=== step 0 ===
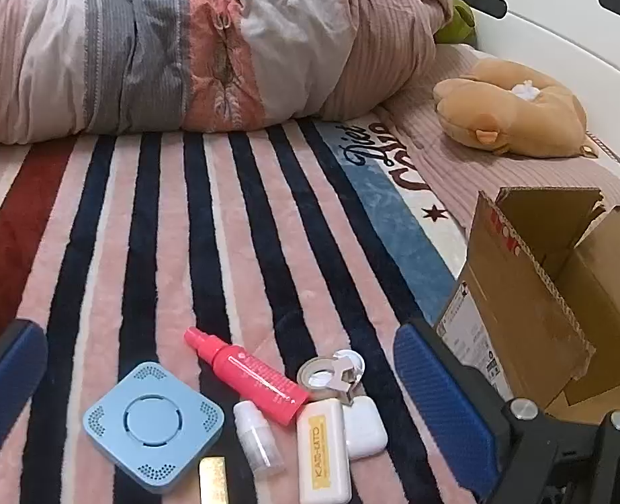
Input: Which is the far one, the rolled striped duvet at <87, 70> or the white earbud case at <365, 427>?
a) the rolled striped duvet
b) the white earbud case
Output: a) the rolled striped duvet
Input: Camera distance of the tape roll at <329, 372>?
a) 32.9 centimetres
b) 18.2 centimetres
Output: a) 32.9 centimetres
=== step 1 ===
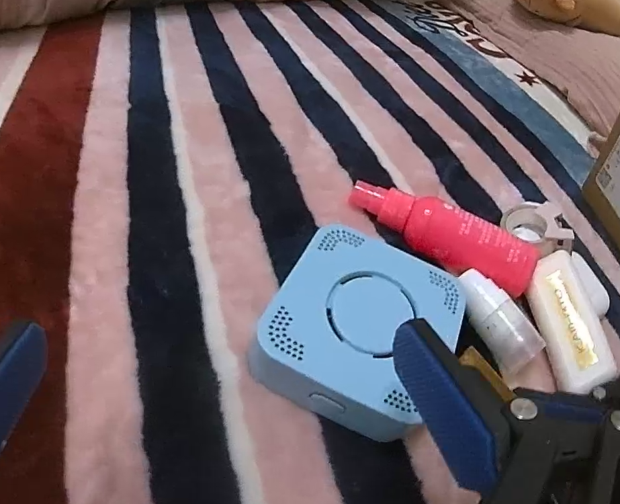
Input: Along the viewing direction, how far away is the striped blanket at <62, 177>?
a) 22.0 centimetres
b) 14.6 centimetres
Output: a) 22.0 centimetres
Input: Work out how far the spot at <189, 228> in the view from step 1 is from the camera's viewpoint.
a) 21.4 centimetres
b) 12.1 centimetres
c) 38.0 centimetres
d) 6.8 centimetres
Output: a) 21.4 centimetres
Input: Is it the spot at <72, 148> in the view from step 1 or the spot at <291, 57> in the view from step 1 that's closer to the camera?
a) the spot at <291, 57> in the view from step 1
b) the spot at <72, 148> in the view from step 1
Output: b) the spot at <72, 148> in the view from step 1
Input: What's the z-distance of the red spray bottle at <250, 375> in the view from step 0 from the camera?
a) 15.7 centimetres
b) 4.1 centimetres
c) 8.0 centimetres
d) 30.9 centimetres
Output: d) 30.9 centimetres
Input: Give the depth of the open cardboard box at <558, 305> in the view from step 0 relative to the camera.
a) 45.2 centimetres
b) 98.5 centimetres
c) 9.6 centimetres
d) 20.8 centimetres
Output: d) 20.8 centimetres
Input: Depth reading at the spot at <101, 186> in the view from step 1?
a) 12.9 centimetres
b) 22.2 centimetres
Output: b) 22.2 centimetres
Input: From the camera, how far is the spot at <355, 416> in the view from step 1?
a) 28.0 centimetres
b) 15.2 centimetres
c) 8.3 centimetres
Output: b) 15.2 centimetres
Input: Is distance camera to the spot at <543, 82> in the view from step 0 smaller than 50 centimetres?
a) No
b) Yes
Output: a) No
